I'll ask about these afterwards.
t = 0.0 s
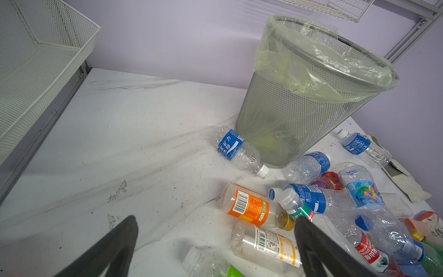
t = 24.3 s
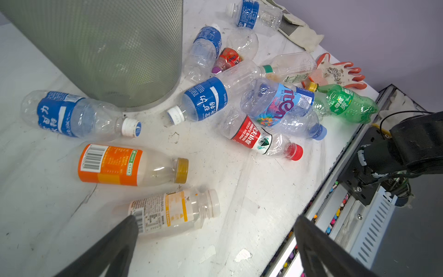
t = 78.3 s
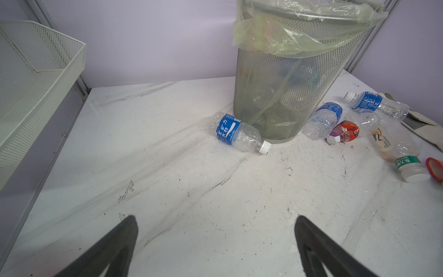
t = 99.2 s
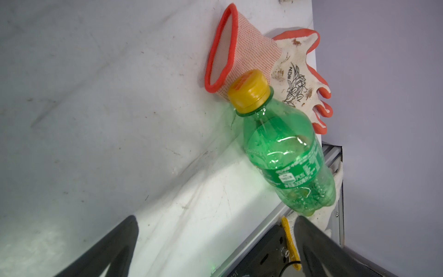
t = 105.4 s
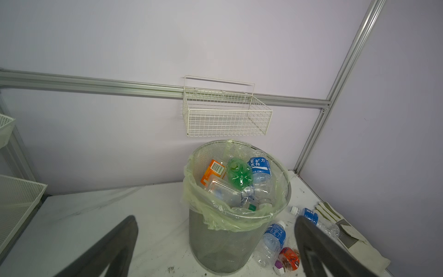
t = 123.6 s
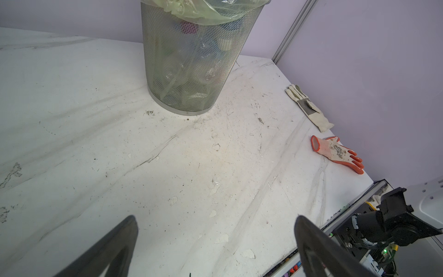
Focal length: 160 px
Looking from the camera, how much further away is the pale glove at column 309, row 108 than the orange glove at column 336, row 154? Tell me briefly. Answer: Roughly 14.0 cm farther from the camera.
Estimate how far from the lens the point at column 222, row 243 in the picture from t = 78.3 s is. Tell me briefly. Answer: Approximately 28.3 cm.
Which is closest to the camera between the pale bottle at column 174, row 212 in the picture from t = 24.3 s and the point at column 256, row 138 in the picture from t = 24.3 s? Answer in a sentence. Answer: I'd say the pale bottle at column 174, row 212 in the picture from t = 24.3 s.
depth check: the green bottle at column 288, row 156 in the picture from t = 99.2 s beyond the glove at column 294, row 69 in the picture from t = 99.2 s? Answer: no
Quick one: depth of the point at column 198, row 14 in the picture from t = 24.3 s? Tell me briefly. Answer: 47.4 cm from the camera.
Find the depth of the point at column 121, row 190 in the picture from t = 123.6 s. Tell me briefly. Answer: About 29.1 cm from the camera.
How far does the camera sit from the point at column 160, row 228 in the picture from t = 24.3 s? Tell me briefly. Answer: About 20.5 cm.
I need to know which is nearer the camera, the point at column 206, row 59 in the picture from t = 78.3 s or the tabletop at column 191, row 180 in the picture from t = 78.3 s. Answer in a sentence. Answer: It looks like the tabletop at column 191, row 180 in the picture from t = 78.3 s is nearer.
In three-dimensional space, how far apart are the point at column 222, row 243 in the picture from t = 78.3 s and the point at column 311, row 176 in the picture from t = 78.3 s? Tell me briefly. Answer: Best guess: 25.4 cm.
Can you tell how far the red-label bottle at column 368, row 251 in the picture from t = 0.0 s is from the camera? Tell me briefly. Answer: Roughly 31.2 cm from the viewpoint.
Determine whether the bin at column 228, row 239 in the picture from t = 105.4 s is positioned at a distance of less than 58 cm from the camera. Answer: yes
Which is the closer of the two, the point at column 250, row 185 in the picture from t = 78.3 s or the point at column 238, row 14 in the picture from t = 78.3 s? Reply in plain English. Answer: Closer: the point at column 238, row 14 in the picture from t = 78.3 s
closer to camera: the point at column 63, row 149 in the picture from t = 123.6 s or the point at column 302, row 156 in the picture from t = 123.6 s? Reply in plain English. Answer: Should be the point at column 63, row 149 in the picture from t = 123.6 s.
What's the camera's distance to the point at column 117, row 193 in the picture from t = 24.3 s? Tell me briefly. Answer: About 26.1 cm from the camera.
